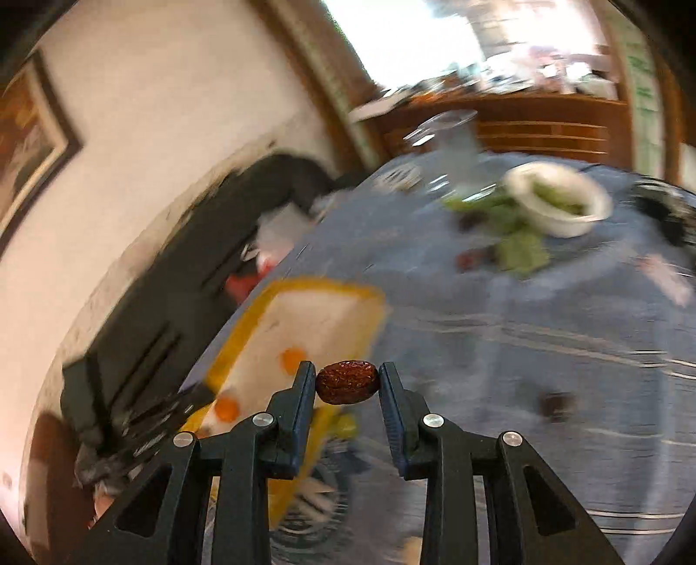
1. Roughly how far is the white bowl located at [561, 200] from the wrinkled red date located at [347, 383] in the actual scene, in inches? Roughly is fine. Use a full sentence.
The distance separating the white bowl located at [561, 200] and the wrinkled red date located at [347, 383] is roughly 15 inches.
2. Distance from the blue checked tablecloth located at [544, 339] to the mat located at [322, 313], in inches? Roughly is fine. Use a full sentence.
From the mat located at [322, 313] to the blue checked tablecloth located at [544, 339] it is 11 inches.
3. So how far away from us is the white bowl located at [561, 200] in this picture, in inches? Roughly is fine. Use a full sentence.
The range from the camera to the white bowl located at [561, 200] is 10 inches.
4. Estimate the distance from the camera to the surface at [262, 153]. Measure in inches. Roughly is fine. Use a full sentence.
The camera is separated from the surface at [262, 153] by 51 inches.
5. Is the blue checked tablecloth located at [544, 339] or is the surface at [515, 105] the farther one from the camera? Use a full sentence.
Of the blue checked tablecloth located at [544, 339] and the surface at [515, 105], the one sitting further away is the surface at [515, 105].
